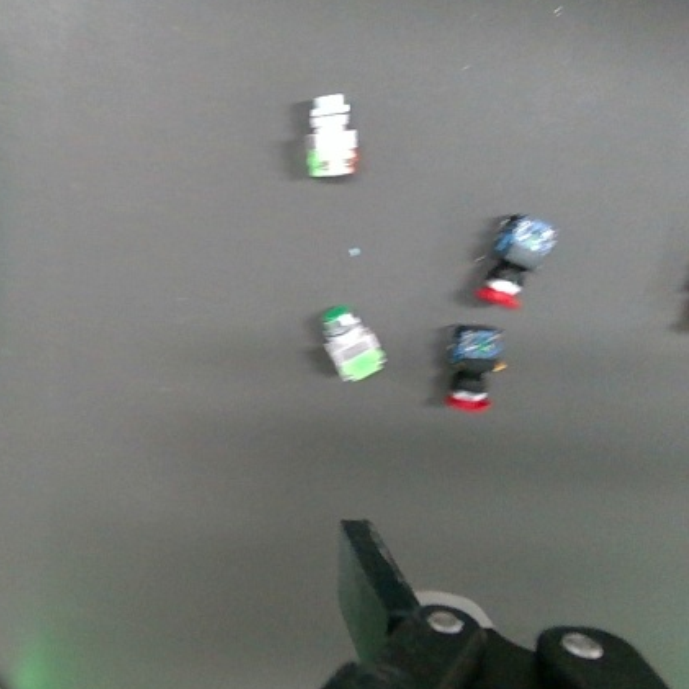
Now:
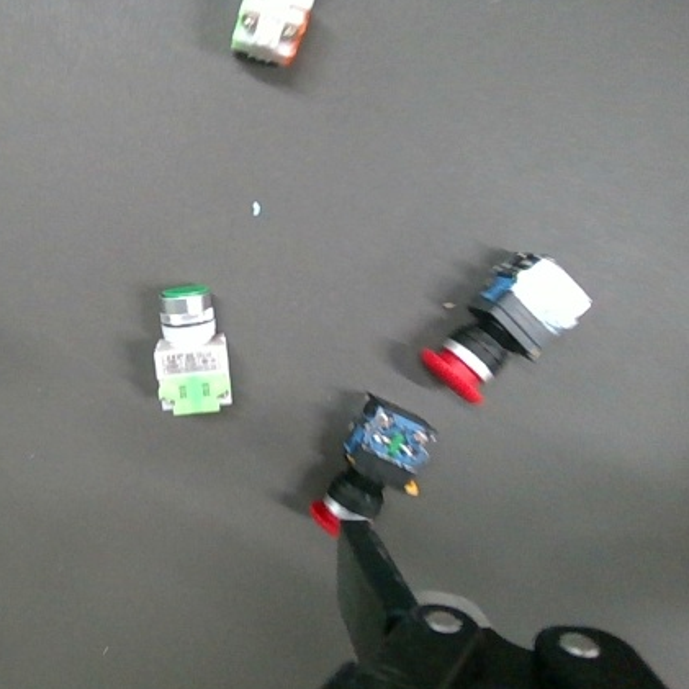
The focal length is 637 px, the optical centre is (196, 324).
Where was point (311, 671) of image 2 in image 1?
[482, 493]
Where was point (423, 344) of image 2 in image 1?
[473, 286]
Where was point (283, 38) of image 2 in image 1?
[347, 166]
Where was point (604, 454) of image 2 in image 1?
[602, 302]
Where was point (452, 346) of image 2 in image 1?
[490, 283]
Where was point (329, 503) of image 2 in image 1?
[455, 393]
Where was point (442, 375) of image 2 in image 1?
[491, 300]
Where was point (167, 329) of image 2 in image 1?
[336, 338]
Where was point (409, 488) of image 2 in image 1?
[497, 368]
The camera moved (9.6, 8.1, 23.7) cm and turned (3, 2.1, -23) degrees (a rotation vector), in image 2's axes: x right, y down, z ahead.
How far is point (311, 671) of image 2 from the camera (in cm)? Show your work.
In image 1: (482, 493)
Lens distortion: small
With the camera's turn undone = (482, 493) rotated by (-3, -2.1, 23) degrees = (365, 621)
Shift in x = 365 - 311 = 54 px
Pixels from centre = 365 - 196 = 169 px
Depth = (focal length · move right - pixels from centre · move ahead) / shift = (637 · 9.6 - 169 · 23.7) / 54 = (6115.2 - 4005.3) / 54 = 2109.9 / 54 = 39.1 cm
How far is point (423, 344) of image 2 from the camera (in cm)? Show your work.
In image 1: (473, 286)
Lens distortion: small
With the camera's turn undone = (473, 286) rotated by (-3, -2.1, 23) degrees = (433, 424)
Shift in y = 424 - 344 = 80 px
Pixels from centre = 424 - 324 = 100 px
Depth = (focal length · move down - pixels from centre · move ahead) / shift = (637 · 8.1 - 100 · 23.7) / 80 = (5159.7 - 2370) / 80 = 2789.7 / 80 = 34.9 cm
